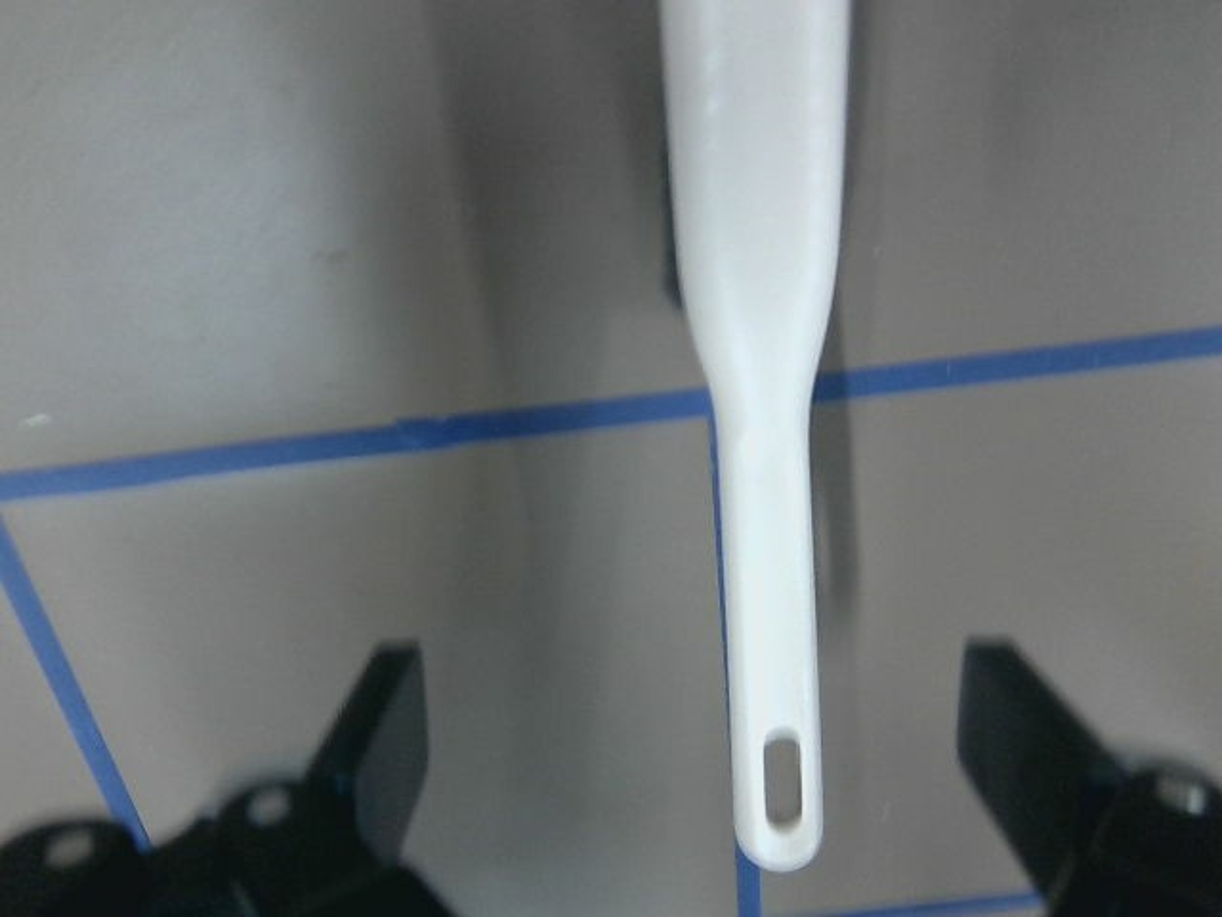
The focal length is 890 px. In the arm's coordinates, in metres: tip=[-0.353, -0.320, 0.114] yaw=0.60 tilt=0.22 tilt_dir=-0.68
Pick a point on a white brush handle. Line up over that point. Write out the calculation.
White brush handle: at (757, 67)
Where the gripper would land: (647, 428)
Offset right in the image: about 0.019 m
Offset up in the image: about 0.099 m
Image right, in the arm's axes = (cos(yaw), sin(yaw)) = (cos(0.60), sin(0.60)) = (0.825, 0.565)
Image up, in the arm's axes = (-sin(yaw), cos(yaw)) = (-0.565, 0.825)
Move = offset right * image right + offset up * image up = 0.019 * (0.825, 0.565) + 0.099 * (-0.565, 0.825) = (-0.040, 0.092) m
New position = tip + move = (-0.353, -0.320) + (-0.040, 0.092) = (-0.393, -0.228) m
Length of the move = sqrt((-0.040)^2 + 0.092^2) = 0.100 m
Lined up before the move (within 0.02 m)? 0.100 >= 0.02, so no
